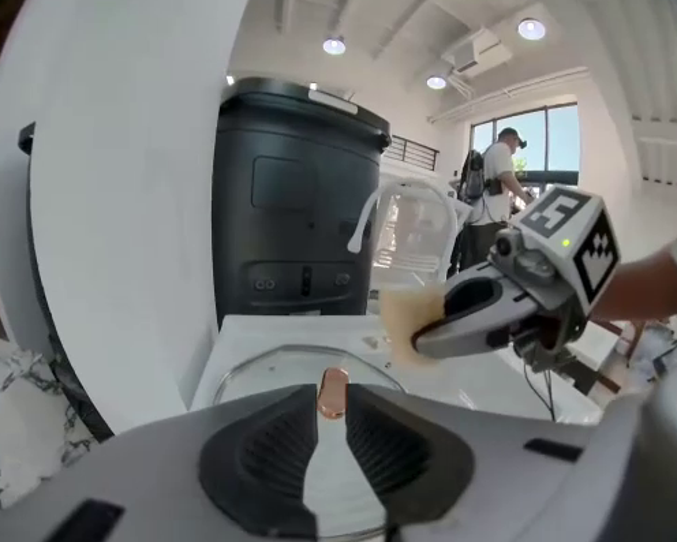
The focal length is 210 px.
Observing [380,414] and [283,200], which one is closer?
[380,414]

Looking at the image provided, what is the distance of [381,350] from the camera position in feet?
1.421

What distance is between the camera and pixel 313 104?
40.3 cm

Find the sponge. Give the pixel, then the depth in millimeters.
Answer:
(403,318), 168 millimeters

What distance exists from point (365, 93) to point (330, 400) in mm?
6636

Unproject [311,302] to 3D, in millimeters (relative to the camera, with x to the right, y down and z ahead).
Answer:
(-81, 96, 611)

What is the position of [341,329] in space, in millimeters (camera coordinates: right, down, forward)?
(9, 140, 474)

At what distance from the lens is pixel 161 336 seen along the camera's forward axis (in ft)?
0.670

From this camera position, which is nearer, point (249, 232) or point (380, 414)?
point (380, 414)

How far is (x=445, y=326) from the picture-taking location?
155 millimetres

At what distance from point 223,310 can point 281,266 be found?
20.4 centimetres

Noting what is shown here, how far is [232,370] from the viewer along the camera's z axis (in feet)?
0.927

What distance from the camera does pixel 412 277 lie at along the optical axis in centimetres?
102.0

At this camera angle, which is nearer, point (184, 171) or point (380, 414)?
point (380, 414)

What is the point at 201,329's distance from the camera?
34.6cm

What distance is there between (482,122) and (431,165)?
1.912 meters

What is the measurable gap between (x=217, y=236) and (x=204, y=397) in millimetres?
374

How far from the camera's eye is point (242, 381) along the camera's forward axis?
28.5cm

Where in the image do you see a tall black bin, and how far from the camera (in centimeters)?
[292, 202], 50.5 centimeters
